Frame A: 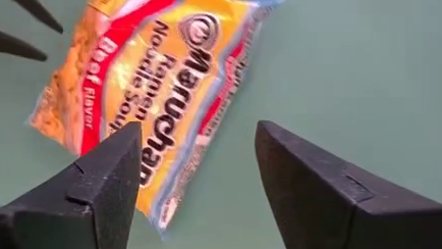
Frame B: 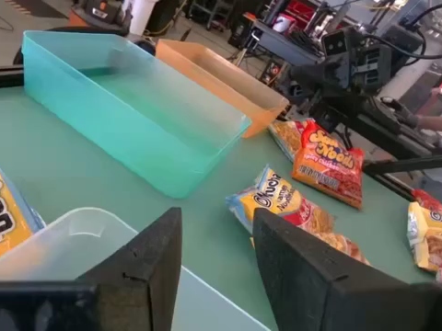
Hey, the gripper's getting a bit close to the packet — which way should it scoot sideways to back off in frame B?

left

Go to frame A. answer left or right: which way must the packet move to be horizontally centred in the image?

right

